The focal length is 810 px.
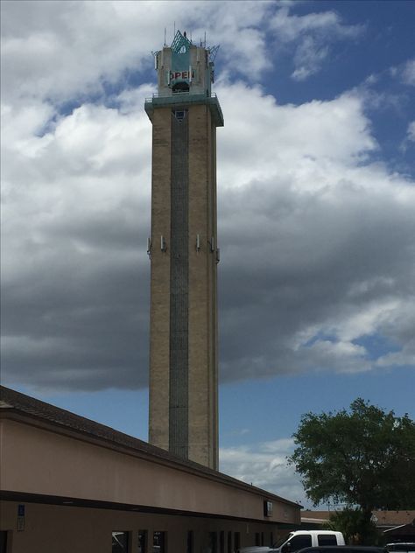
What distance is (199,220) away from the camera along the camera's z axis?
3078 inches

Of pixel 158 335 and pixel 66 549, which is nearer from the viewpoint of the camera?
pixel 66 549

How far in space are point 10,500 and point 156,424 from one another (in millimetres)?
57699

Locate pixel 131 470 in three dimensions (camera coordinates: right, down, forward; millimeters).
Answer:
(-1728, 4424, 18391)

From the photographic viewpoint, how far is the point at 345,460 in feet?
209

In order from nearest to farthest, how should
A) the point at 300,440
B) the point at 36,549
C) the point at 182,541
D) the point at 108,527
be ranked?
the point at 36,549 < the point at 108,527 < the point at 182,541 < the point at 300,440

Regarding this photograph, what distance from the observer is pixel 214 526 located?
37906 millimetres

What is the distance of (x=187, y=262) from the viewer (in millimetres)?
77312

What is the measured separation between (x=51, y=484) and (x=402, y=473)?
54.2 m

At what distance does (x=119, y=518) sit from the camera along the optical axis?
949 inches

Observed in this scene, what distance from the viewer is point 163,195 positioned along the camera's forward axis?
7925 cm

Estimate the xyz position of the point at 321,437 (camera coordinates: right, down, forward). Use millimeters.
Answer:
(9194, 12928, 64875)

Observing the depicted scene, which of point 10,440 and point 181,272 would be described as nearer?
point 10,440

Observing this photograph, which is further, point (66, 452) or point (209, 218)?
point (209, 218)

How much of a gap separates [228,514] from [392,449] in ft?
121

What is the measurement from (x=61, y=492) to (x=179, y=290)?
62.5 meters

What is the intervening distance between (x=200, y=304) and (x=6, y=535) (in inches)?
2338

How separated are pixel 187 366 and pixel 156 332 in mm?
4518

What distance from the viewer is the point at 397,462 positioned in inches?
2517

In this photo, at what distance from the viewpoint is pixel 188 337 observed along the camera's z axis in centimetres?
7550

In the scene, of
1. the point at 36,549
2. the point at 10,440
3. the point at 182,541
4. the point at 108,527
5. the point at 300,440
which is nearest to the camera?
the point at 10,440

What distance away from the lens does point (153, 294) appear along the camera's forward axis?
3024 inches

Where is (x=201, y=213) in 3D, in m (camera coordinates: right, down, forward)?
(-0.55, -6.08, 78.31)
